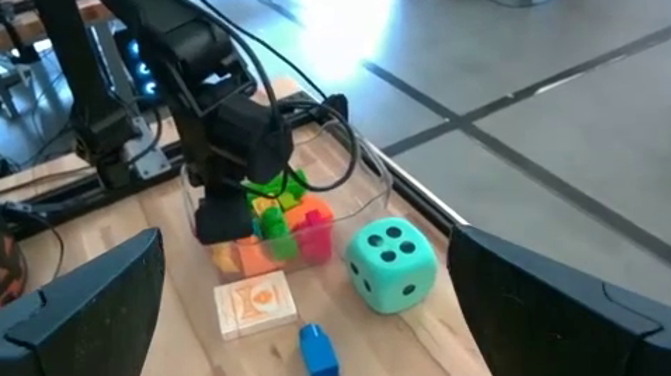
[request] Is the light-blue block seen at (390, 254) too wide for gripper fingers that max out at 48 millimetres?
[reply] Yep
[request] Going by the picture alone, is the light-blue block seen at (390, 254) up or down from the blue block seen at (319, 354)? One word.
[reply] Up
